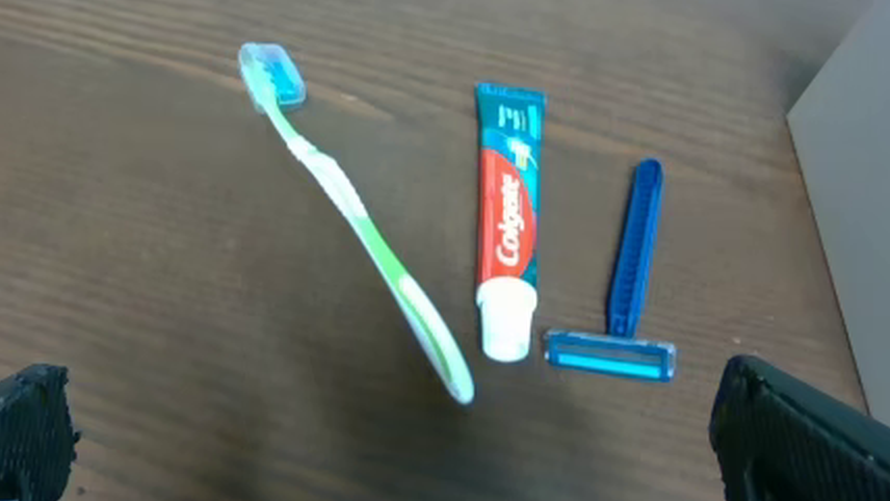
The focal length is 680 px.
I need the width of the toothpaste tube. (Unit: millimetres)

21

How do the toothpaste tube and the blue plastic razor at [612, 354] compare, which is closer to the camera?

blue plastic razor

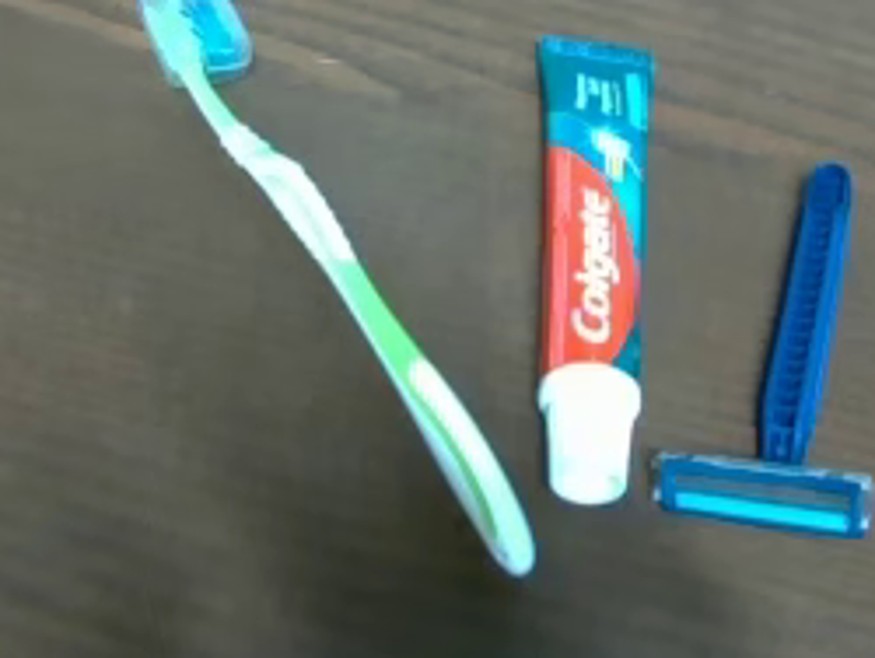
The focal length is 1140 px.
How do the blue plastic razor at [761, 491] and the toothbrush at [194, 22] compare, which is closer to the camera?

blue plastic razor

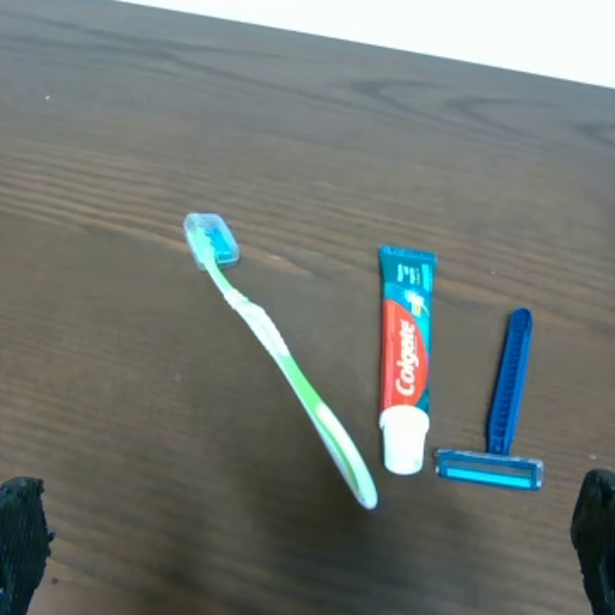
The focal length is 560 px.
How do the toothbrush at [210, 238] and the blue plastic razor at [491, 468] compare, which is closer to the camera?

blue plastic razor

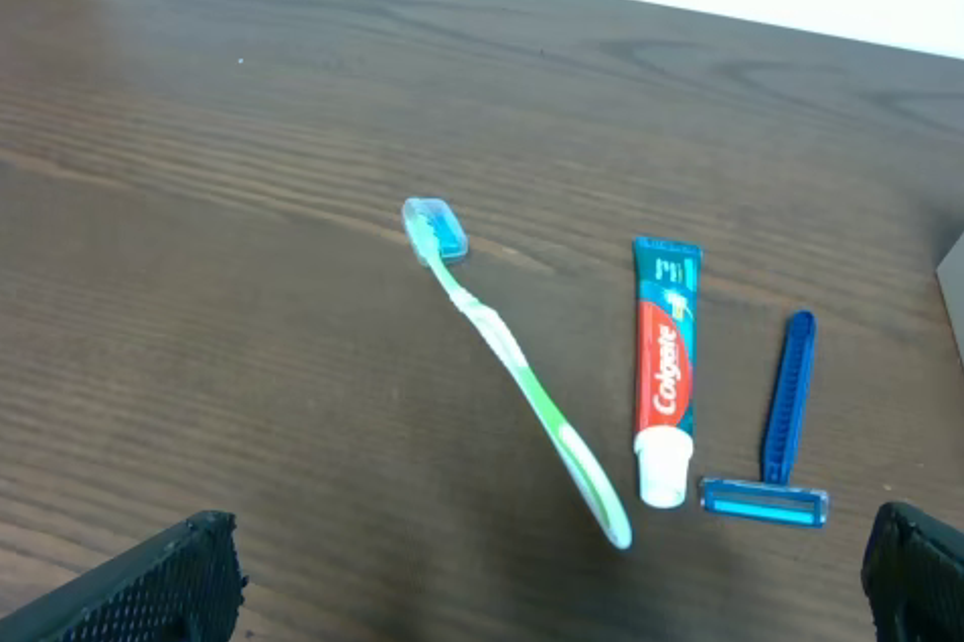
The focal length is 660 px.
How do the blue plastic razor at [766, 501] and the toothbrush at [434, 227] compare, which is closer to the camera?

blue plastic razor

